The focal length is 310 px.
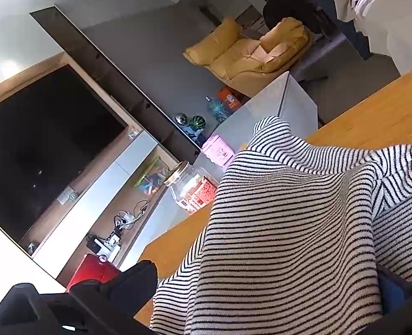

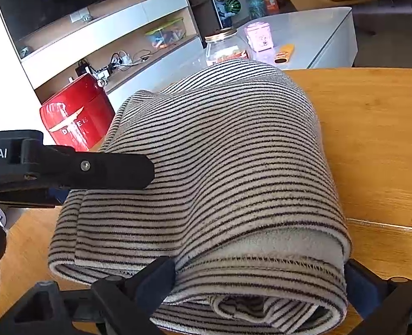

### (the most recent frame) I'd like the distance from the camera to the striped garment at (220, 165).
0.14 m.

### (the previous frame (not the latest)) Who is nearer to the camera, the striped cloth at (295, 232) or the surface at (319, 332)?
The surface at (319, 332).

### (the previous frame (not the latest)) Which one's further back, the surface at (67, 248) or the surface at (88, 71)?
The surface at (88, 71).

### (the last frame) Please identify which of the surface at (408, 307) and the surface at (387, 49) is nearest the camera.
The surface at (408, 307).

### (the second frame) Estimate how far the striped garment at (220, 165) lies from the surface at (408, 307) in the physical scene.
0.10 m.

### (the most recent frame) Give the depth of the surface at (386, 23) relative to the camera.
2.27 m.

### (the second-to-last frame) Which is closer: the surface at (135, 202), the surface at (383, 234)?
The surface at (383, 234).

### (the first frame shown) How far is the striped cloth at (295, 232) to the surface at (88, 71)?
3.27 m.

